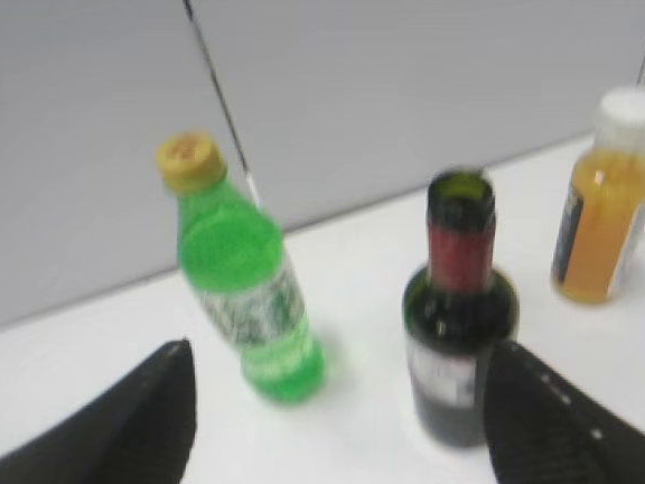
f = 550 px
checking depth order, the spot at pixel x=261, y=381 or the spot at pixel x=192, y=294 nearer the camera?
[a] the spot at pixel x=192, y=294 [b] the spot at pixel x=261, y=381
[b]
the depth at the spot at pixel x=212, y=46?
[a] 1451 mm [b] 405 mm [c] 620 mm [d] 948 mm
[b]
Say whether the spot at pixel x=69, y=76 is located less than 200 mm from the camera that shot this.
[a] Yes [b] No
[b]
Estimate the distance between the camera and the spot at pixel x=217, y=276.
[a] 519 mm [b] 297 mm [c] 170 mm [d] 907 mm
[b]
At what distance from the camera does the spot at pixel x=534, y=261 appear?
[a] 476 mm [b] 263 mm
[a]
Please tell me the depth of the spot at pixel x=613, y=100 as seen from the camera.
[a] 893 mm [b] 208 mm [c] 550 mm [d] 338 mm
[d]
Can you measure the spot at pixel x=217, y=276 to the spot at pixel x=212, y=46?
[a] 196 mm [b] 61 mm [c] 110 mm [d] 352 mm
[a]
